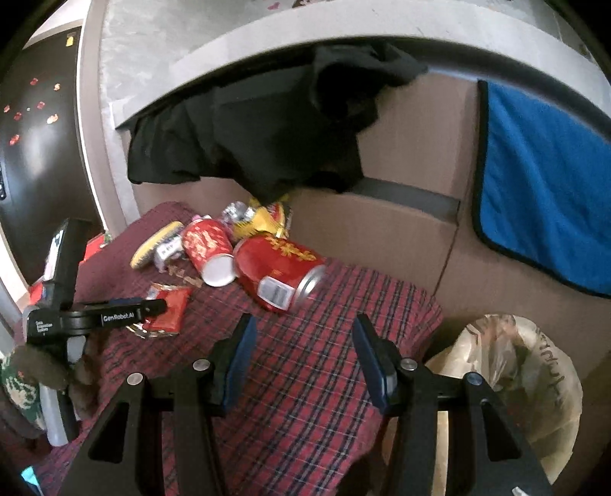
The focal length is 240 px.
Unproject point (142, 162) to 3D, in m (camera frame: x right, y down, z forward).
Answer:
(-0.377, -0.228, 0.421)

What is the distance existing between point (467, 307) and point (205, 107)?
1.516 ft

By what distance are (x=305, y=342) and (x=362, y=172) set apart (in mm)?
188

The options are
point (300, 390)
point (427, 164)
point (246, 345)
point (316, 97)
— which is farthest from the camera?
point (427, 164)

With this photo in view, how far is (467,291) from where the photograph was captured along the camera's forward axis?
23.5 centimetres

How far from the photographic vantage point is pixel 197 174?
396 mm

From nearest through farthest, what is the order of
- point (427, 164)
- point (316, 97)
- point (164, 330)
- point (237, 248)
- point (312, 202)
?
point (316, 97) < point (427, 164) < point (164, 330) < point (237, 248) < point (312, 202)

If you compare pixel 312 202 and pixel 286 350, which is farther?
pixel 312 202

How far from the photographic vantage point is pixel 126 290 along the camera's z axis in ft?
0.911

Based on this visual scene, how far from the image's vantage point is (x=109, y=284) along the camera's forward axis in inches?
11.51

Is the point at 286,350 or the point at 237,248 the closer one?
the point at 286,350

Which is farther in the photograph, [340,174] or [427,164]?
[340,174]

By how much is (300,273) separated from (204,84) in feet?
1.090

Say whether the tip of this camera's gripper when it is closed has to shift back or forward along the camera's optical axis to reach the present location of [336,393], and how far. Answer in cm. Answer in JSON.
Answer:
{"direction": "forward", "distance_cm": 4.3}

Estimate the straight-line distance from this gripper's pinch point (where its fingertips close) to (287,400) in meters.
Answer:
0.091

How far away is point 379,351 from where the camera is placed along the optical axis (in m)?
0.085

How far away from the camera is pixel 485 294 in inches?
8.70

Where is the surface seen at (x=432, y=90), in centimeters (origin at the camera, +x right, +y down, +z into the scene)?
(12.0, -15.7, 15.2)

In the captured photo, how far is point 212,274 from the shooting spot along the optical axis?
0.272 meters

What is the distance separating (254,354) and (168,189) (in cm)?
48.8

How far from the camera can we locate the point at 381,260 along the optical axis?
287 mm

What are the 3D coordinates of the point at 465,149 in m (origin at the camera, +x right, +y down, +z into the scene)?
(0.154, -0.105, 0.166)

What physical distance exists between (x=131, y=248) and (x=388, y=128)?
47.7cm

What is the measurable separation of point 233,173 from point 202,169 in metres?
0.123

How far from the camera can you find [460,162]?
0.176m

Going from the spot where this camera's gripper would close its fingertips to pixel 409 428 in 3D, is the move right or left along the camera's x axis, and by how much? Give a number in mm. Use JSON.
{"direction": "right", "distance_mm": 27}

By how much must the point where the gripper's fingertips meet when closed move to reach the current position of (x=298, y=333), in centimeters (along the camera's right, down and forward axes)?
(-0.7, 3.8, 9.9)
